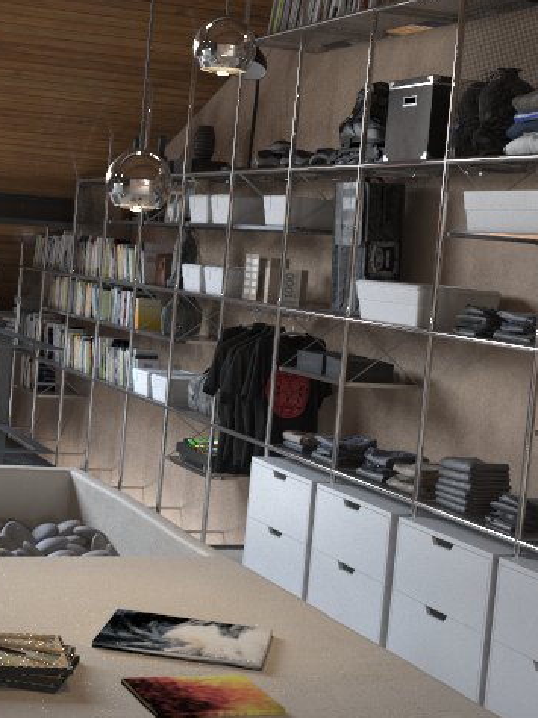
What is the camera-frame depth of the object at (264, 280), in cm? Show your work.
Opposite edges: (262, 256), (262, 303)
Actual size parallel to the image plane: about 21.2 cm
Apparent size = 303 - 256 = 47 px
Focal length: about 1340 px
Depth = focal length * actual size / apparent size = 1340 * 21.2 / 47 = 604.4 cm
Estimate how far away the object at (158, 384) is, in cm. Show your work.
Opposite edges: (131, 372), (196, 376)
Actual size parallel to the image plane: about 34.2 cm
Apparent size = sqrt((196 - 131)^2 + (376 - 372)^2) = 65 px
Depth = focal length * actual size / apparent size = 1340 * 34.2 / 65 = 705.0 cm
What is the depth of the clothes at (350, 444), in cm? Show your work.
Opposite edges: (318, 443), (377, 444)
Actual size parallel to the image plane: about 23.3 cm
Apparent size = sqrt((377 - 318)^2 + (444 - 443)^2) = 59 px
Depth = focal length * actual size / apparent size = 1340 * 23.3 / 59 = 529.2 cm
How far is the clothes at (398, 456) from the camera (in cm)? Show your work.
Opposite edges: (367, 455), (429, 462)
Actual size parallel to the image plane: about 23.2 cm
Apparent size = sqrt((429 - 367)^2 + (462 - 455)^2) = 62 px
Depth = focal length * actual size / apparent size = 1340 * 23.2 / 62 = 501.4 cm
